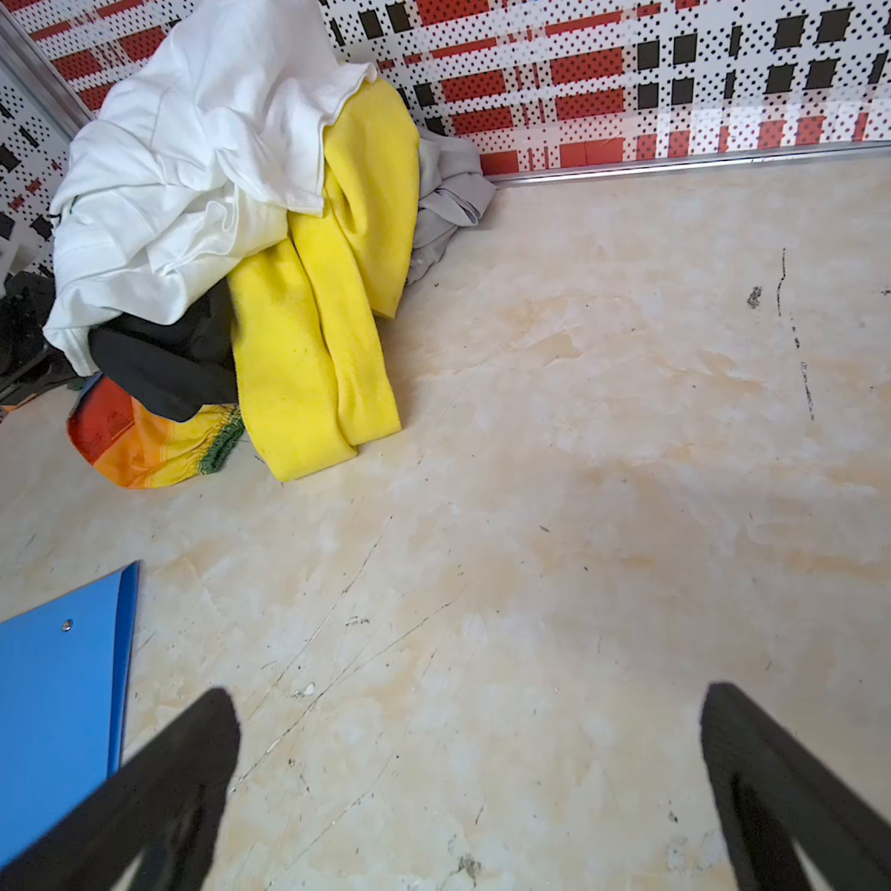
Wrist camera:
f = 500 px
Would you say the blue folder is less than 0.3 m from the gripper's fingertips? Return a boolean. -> False
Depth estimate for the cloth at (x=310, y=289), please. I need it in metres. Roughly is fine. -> 0.39 m
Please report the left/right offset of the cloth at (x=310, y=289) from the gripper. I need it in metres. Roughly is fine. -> Left by 0.12 m
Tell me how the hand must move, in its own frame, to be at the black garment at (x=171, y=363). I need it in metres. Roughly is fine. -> Left by 0.21 m; down by 0.03 m; forward by 0.28 m
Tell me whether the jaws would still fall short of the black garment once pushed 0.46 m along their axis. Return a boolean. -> False
